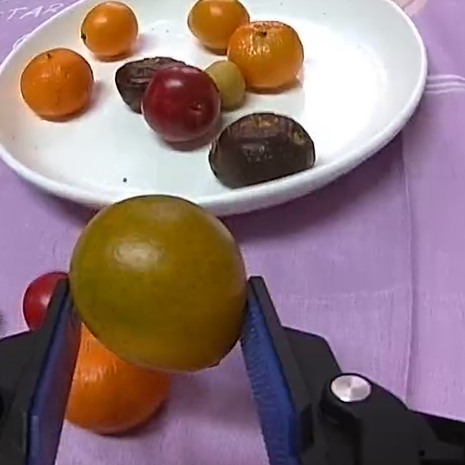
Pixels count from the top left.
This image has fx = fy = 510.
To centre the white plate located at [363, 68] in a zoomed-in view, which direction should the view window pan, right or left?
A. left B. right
B. right
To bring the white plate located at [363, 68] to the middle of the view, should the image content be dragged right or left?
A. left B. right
A. left
